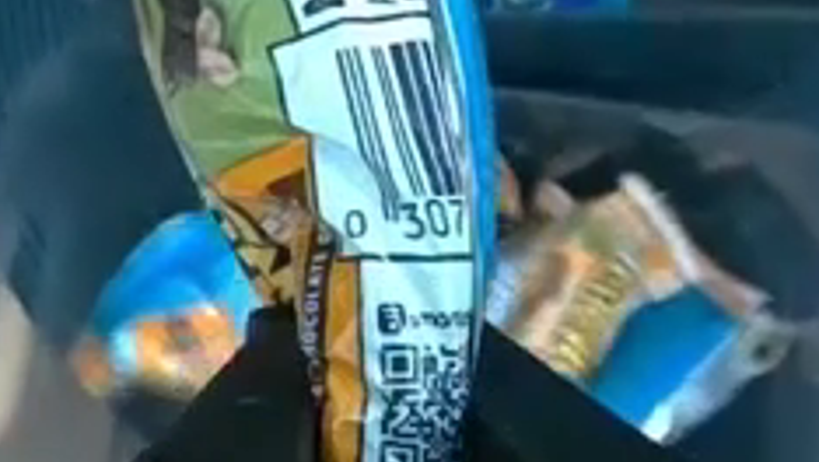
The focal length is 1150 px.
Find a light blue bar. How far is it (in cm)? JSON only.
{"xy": [383, 376], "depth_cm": 8.8}
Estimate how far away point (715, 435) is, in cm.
29.3
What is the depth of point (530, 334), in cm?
26.4
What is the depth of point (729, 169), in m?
0.304
